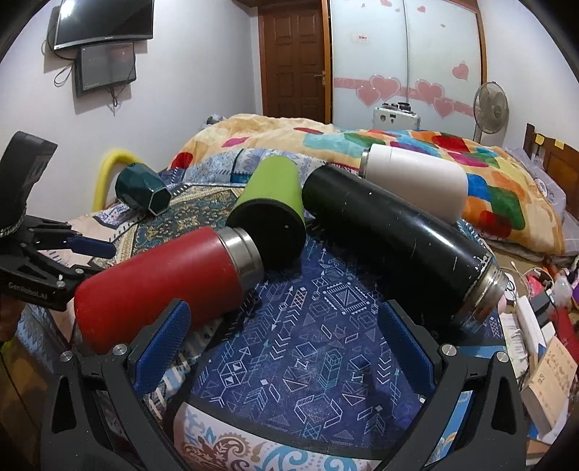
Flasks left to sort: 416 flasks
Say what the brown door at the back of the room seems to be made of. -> It seems to be made of wood.
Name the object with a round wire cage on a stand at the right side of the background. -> It is an electric fan.
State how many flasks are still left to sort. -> 416 flasks
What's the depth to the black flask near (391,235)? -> It's about 14.9 centimeters away.
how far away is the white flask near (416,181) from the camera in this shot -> Somewhere near 21.4 centimeters.
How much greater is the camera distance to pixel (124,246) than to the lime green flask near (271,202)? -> Pixel (124,246) is farther by 7.2 centimeters.
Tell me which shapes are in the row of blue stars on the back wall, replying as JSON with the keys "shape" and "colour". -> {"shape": "hearts, not stars", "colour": "pink, not blue"}
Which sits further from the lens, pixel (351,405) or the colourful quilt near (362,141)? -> Looks like the colourful quilt near (362,141).
